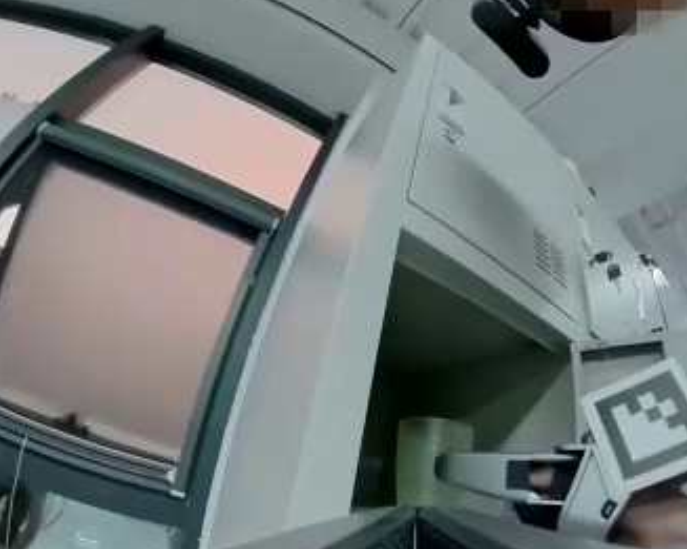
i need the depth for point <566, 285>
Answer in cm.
33.4 cm
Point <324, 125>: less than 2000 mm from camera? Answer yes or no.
yes
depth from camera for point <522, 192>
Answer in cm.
37.5 cm
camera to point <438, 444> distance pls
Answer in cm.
24.0 cm
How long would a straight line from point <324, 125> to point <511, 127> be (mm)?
1130 mm
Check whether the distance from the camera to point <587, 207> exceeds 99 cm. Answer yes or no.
no
